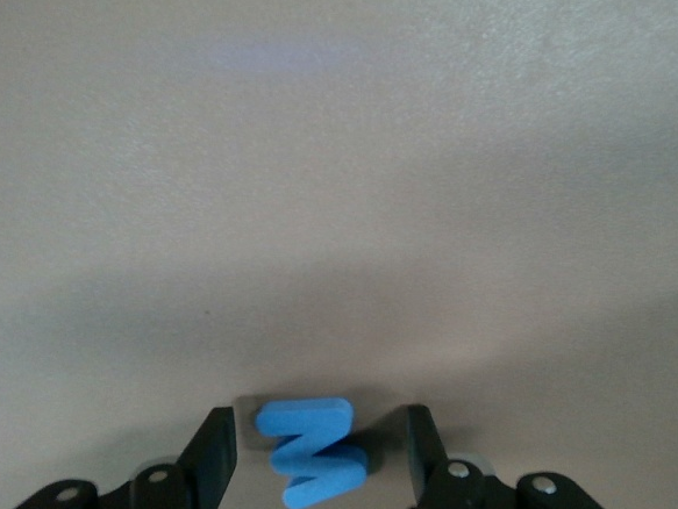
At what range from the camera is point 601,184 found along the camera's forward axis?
13.3 centimetres

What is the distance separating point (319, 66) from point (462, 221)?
0.06 meters

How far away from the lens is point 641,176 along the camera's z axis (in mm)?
132

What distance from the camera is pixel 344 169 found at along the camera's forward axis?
14.1 cm

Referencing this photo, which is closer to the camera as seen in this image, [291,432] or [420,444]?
[420,444]

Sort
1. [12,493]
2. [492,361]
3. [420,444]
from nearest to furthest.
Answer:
[420,444] → [492,361] → [12,493]

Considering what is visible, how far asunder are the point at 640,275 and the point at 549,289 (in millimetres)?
28

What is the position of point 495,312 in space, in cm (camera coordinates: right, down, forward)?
(5.1, 1.9, 14.3)

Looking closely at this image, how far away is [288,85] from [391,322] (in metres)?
0.08

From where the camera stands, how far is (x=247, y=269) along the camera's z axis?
149 mm

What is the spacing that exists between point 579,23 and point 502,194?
5.2 cm

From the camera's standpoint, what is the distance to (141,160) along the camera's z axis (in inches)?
5.77

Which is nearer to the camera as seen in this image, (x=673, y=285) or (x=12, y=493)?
(x=673, y=285)

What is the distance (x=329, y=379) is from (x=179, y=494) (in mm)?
61

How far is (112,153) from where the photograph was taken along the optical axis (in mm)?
147

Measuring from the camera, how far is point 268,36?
0.446 ft

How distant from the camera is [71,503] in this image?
10.1 cm

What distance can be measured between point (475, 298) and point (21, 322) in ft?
0.52

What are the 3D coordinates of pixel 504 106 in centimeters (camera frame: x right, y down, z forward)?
(4.9, -4.4, 13.3)

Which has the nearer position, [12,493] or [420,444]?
[420,444]

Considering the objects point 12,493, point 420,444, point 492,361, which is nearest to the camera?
point 420,444

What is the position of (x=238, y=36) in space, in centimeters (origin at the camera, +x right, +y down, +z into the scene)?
(-3.0, -6.6, 13.7)

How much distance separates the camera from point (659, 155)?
130mm
